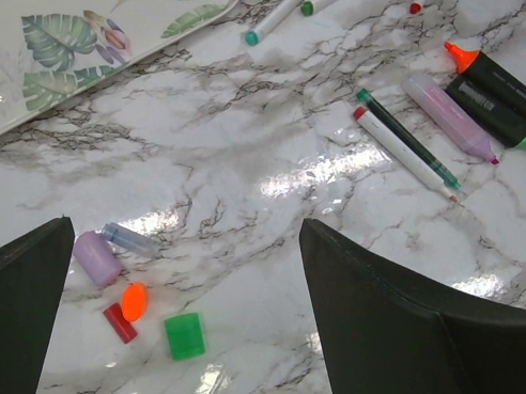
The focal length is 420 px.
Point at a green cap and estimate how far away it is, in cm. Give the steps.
Position in the image: (183, 328)
Opposite edges: (180, 315), (189, 357)
Span in pixels = sqrt((189 - 180)^2 + (357 - 315)^2) = 43 px
Physical span: about 3.2 cm
Depth = focal length * physical span / span in pixels = 420 * 3.2 / 43 = 31.3 cm
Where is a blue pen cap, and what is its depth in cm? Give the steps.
Position in the image: (123, 237)
Opposite edges: (103, 229), (155, 251)
Span in pixels = sqrt((155 - 103)^2 + (251 - 229)^2) = 56 px
Physical span: about 4.5 cm
Depth = focal length * physical span / span in pixels = 420 * 4.5 / 56 = 33.8 cm
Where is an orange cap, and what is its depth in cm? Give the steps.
Position in the image: (135, 298)
Opposite edges: (135, 283), (135, 320)
Span in pixels = 320 - 283 = 37 px
Physical span: about 2.7 cm
Depth = focal length * physical span / span in pixels = 420 * 2.7 / 37 = 30.6 cm
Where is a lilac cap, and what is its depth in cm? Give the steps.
Position in the image: (92, 251)
Opposite edges: (80, 236), (113, 280)
Span in pixels = sqrt((113 - 80)^2 + (280 - 236)^2) = 55 px
Physical span: about 4.2 cm
Depth = focal length * physical span / span in pixels = 420 * 4.2 / 55 = 32.1 cm
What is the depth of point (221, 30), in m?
0.380
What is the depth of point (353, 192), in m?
0.351
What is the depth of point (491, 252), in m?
0.343
